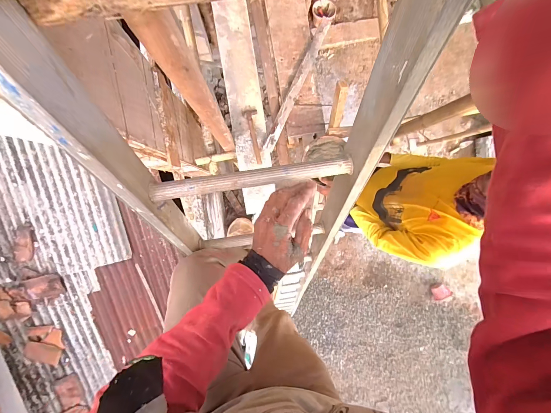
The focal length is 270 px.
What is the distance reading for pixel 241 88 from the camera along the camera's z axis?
1.482 m

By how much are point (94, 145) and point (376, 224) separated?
1.084 m

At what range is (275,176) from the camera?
1.506 ft

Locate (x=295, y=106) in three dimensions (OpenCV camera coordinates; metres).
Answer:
(0.111, -0.549, 1.494)

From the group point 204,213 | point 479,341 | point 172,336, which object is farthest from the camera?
point 204,213

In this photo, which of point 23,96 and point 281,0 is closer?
point 23,96

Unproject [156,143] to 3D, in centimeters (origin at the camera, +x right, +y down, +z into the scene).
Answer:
(-46.0, -24.3, 104.5)

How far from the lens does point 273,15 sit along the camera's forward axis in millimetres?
1478

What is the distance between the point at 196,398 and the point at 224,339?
0.256 feet

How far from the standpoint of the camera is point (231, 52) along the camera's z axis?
57.10 inches

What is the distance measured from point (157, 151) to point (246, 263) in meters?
0.807

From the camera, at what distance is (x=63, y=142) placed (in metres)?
0.277

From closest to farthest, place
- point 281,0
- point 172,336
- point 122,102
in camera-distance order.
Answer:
1. point 172,336
2. point 122,102
3. point 281,0

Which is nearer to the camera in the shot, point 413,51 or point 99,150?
point 413,51

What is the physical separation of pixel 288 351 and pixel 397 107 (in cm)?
57.1

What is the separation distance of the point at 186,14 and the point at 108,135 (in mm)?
1630

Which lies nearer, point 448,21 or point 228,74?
point 448,21

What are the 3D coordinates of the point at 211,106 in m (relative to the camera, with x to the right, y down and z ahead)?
(-0.188, -0.294, 0.793)

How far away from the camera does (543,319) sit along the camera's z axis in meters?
0.172

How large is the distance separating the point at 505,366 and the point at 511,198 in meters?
0.118

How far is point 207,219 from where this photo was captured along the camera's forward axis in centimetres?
286.1

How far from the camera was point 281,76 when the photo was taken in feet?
4.873

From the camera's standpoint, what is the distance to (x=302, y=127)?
153.3 cm
